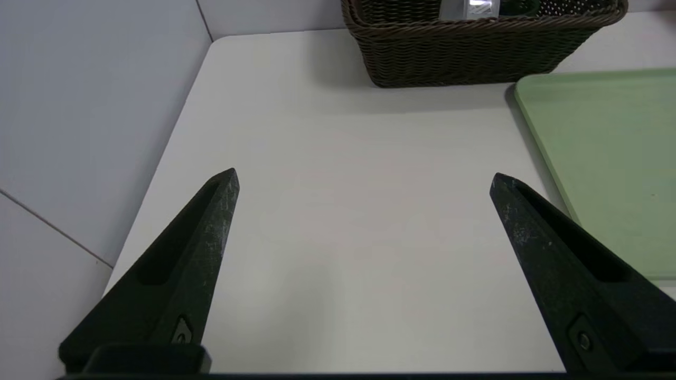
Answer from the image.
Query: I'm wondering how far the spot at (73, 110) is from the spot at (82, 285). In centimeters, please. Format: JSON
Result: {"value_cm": 15}
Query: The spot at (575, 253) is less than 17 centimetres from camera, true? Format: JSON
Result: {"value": true}
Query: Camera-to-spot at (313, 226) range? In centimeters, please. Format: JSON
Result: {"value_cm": 33}
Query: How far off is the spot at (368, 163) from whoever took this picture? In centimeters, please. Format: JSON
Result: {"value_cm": 37}
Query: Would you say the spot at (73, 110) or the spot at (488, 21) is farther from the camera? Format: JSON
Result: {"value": "spot at (488, 21)"}
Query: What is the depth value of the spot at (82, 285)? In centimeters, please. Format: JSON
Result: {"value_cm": 29}
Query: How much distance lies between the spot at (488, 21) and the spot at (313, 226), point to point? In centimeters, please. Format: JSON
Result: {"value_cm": 27}
